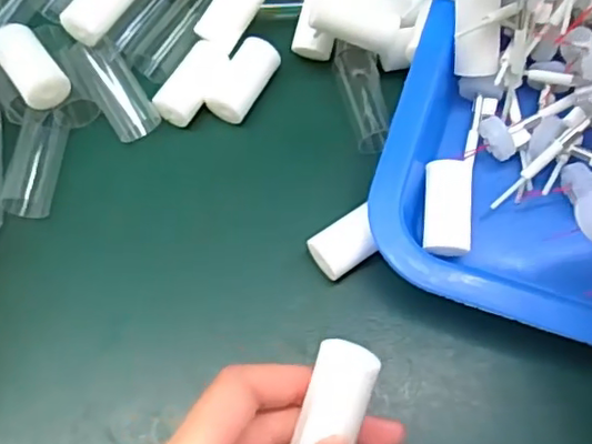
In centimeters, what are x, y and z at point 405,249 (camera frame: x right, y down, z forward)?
(4.5, 1.1, 26.7)

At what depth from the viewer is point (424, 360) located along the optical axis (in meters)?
0.27

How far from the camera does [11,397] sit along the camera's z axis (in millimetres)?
267

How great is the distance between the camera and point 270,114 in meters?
0.33

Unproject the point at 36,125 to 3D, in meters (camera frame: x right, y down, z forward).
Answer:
(-0.120, -0.045, 0.307)

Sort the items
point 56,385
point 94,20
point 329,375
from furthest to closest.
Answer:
point 94,20 > point 56,385 > point 329,375

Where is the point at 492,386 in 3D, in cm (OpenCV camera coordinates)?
(8.3, 7.0, 27.3)

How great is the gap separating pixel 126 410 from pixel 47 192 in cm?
10.5

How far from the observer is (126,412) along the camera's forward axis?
0.27 meters

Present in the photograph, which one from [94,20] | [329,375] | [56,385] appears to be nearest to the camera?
[329,375]

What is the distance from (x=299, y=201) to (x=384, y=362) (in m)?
0.09

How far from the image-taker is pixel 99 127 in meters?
0.32

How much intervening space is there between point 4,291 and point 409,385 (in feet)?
0.58

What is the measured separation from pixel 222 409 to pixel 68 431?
98 mm

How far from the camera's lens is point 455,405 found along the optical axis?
269 millimetres

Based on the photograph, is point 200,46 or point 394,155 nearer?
point 394,155

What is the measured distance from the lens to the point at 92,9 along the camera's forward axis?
31.3 cm

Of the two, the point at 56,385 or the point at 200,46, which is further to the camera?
the point at 200,46

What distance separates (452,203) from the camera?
11.36 inches

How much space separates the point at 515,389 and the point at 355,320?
0.07 m

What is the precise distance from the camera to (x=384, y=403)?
0.27 meters

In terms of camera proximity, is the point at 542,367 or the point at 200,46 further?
the point at 200,46

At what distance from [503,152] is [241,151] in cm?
12.4
